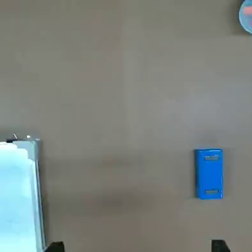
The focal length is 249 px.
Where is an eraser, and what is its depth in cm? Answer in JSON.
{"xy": [208, 174], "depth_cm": 52.7}
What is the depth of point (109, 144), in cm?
55.2
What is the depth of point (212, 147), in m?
0.55
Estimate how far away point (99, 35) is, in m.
0.53
